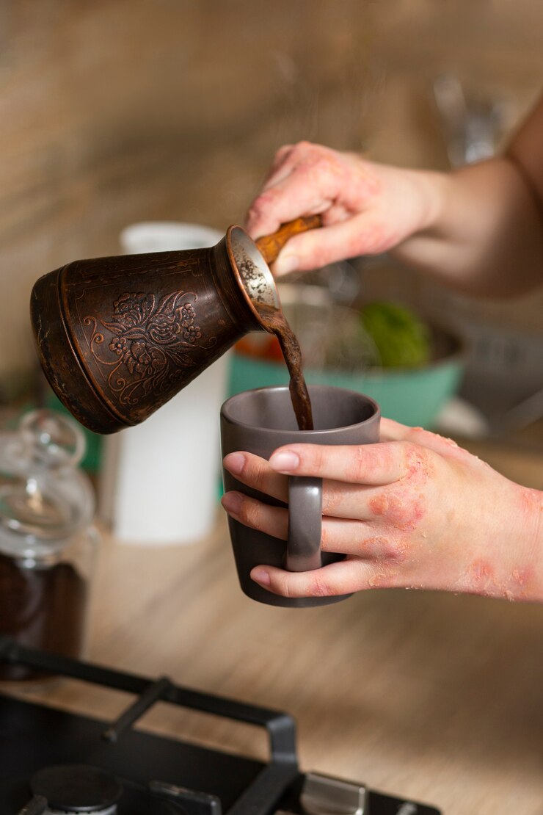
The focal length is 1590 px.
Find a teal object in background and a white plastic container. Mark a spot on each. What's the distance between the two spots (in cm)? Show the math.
Teal object in background: at (378, 385), depth: about 132.8 cm
White plastic container: at (168, 439), depth: about 121.9 cm
Difference in the image plane: about 17.4 cm
Depth difference = 132.8 - 121.9 = 10.9 cm
Total distance = sqrt(difference in the image plane^2 + depth difference^2) = sqrt(17.4^2 + 10.9^2) = 20.5 cm
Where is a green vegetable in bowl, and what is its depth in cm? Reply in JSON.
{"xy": [396, 334], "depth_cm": 142.8}
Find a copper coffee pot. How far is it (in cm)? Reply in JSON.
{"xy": [150, 323], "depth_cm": 79.6}
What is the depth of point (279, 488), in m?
0.791
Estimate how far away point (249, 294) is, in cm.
79.4
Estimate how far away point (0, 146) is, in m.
1.298
